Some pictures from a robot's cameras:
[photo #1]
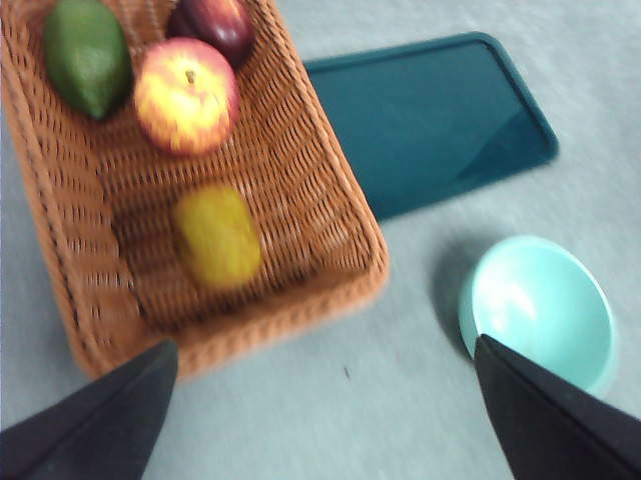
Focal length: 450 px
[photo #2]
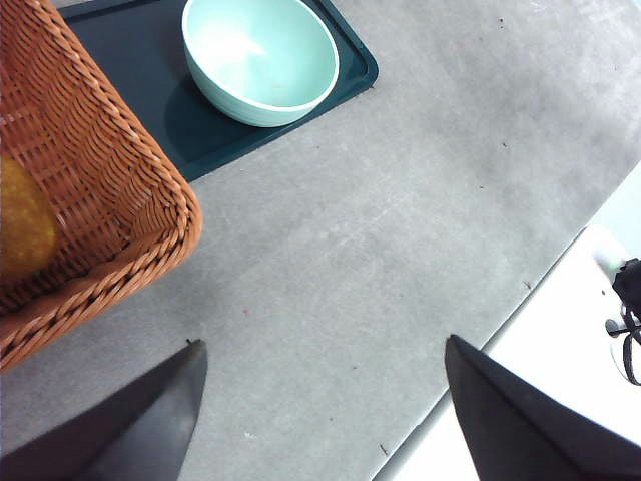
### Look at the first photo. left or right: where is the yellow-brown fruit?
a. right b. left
b

